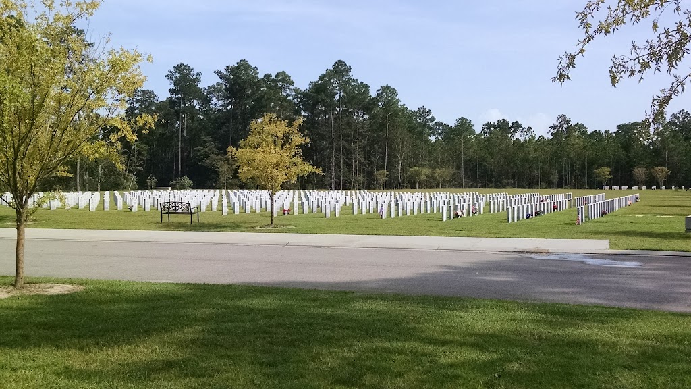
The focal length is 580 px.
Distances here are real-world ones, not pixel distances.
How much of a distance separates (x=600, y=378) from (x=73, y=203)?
38.4 metres

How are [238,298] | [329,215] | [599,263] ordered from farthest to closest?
[329,215]
[599,263]
[238,298]

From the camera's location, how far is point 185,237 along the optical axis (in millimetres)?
18734

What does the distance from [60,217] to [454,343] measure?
26.2 metres

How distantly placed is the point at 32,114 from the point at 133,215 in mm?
21665

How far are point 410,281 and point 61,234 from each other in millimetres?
14277

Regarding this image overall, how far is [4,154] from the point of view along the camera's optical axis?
885 centimetres

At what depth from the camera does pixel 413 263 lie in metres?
12.9

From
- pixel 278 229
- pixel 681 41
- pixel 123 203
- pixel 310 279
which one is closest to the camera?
pixel 681 41

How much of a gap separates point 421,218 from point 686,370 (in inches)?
877

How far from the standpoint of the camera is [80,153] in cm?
975

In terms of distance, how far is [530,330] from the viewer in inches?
248

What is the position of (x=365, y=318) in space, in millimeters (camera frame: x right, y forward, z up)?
(236, 6902, -1471)

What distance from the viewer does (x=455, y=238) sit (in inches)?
693

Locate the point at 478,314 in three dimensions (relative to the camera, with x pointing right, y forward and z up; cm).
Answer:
(164, 717, -148)

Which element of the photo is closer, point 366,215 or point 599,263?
point 599,263

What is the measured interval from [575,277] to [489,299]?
10.3 ft

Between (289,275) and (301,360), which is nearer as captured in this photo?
(301,360)

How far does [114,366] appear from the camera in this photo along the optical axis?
17.0 feet

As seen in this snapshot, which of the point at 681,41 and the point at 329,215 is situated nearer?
the point at 681,41

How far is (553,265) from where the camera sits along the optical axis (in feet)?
40.9

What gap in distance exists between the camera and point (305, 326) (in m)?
6.46

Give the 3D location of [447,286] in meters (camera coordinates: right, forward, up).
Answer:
(1.71, 9.79, -1.55)
